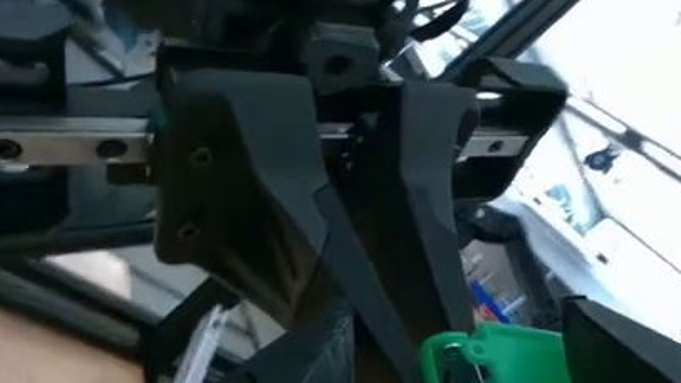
I'm wondering how far the surface at (346, 380) is from the surface at (334, 57). [inches] Answer in JSON.
Answer: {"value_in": 3.7}
I'm wondering how far the surface at (168, 116) is from the surface at (393, 318). [inches] Answer in JSON.
Answer: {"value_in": 2.6}
I'm wondering how far the surface at (296, 266) is from the surface at (29, 316). [inches] Answer in JSON.
Answer: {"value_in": 20.0}
How far does the surface at (334, 57) lie from the point of view of this shot? [inches] Answer in JSON.
Answer: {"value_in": 6.1}
I wonder if the surface at (388, 133) is further away from the camera than the surface at (346, 380). Answer in JSON.
Answer: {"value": true}
